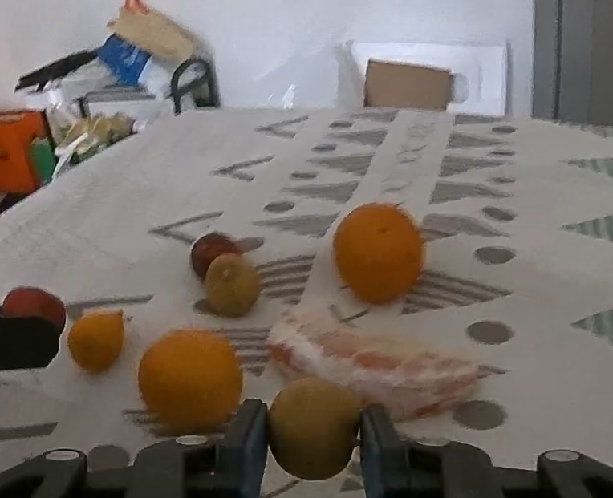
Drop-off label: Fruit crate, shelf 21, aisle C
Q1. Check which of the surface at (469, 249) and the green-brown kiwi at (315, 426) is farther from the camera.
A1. surface at (469, 249)

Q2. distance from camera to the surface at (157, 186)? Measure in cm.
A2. 41.4

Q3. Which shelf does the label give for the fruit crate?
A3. Shelf 21

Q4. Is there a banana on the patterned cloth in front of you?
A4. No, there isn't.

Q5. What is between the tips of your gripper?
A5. It's a small, round, brownish-yellow fruit.

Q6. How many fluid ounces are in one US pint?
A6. 16 US fluid ounces

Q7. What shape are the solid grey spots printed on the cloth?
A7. Oval

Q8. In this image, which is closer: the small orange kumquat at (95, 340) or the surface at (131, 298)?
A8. small orange kumquat at (95, 340)

